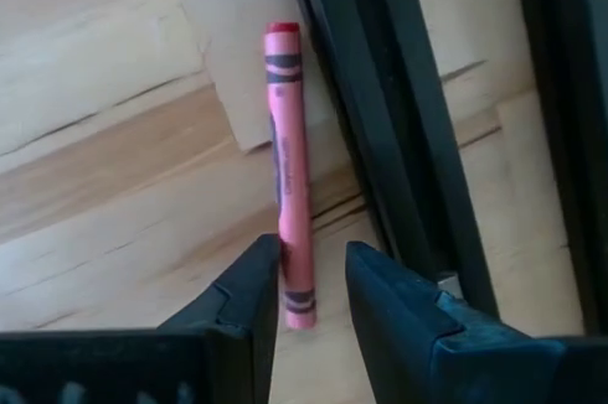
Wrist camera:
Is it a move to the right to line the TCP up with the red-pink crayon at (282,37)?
no
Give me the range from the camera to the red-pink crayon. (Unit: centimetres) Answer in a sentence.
It's 9.4 cm away.
